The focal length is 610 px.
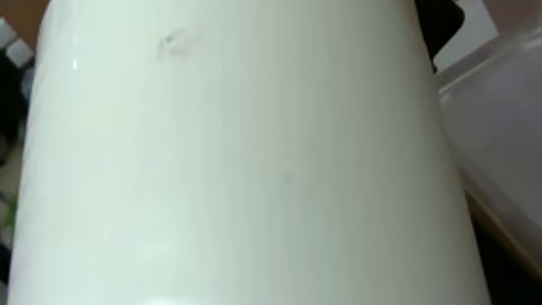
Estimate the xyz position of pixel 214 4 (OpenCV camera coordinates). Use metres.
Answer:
(-0.008, -0.021, 0.083)

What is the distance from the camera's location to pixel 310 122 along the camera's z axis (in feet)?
0.25

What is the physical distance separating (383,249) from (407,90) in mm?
28

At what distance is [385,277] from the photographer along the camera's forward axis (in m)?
0.07

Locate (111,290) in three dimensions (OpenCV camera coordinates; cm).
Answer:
(-1.8, 1.5, 6.8)

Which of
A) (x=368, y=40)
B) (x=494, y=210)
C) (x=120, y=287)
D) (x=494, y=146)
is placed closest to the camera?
(x=120, y=287)

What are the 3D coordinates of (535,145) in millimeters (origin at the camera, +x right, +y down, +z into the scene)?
(238, -9, 588)

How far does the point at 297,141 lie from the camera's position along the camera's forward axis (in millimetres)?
75

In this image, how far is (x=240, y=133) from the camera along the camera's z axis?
0.07 m

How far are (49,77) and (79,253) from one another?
0.03 metres

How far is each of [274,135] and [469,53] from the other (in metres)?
0.65

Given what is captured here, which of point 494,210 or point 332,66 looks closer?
point 332,66

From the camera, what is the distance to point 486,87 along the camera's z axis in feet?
2.20

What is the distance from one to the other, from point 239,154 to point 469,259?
34 millimetres

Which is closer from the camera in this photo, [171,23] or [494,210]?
[171,23]

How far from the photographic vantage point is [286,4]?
0.278ft

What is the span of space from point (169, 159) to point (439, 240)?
3.5 centimetres

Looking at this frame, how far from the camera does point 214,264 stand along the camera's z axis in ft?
0.22

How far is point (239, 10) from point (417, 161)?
0.102 feet

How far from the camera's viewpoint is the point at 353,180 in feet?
0.25

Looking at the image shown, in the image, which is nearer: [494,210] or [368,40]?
[368,40]

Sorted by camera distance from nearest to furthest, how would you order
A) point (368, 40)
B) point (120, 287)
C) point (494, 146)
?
point (120, 287)
point (368, 40)
point (494, 146)

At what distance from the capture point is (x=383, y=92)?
8.5 centimetres
